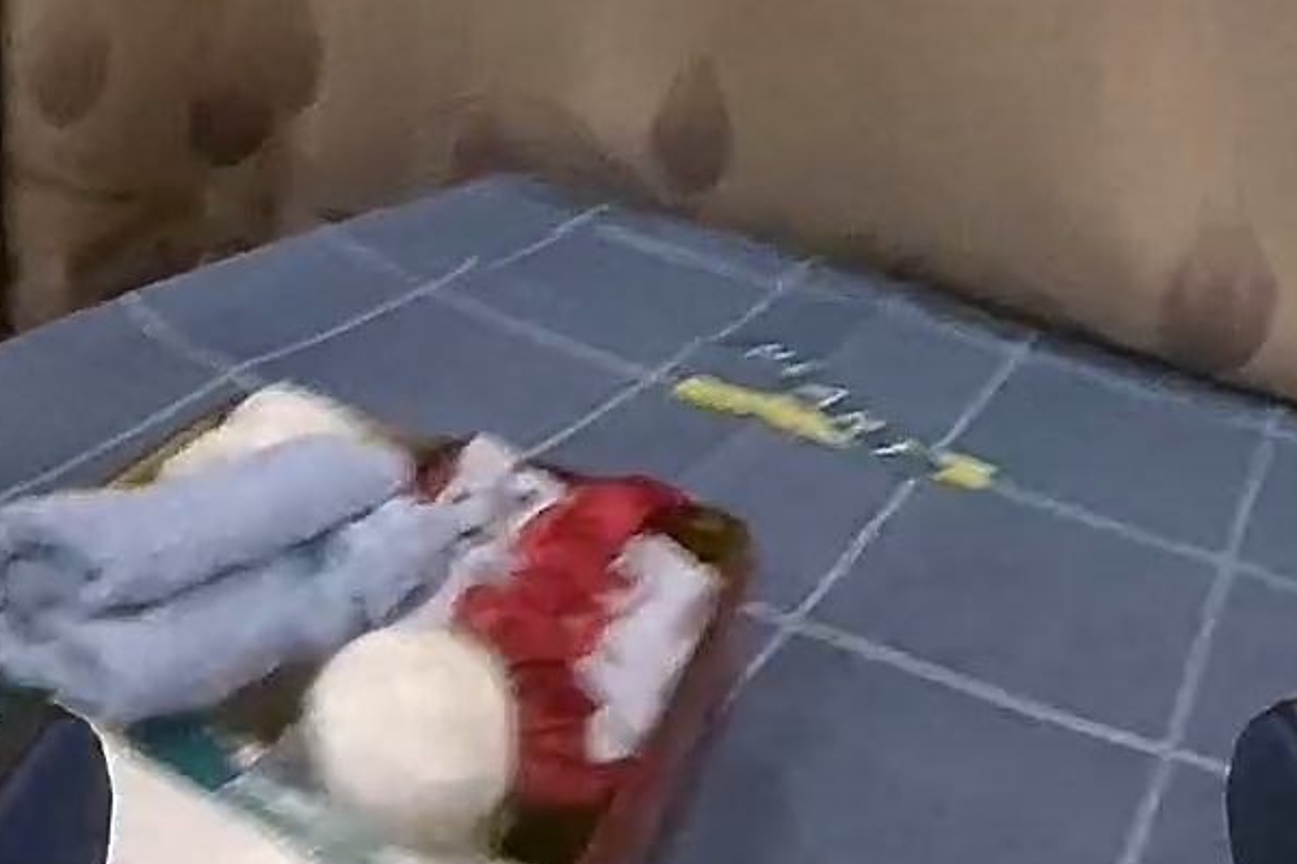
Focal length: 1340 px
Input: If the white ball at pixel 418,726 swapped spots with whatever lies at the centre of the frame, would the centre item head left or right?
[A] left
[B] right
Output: [A] left
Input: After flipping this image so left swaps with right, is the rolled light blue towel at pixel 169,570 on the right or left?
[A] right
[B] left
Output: [A] right
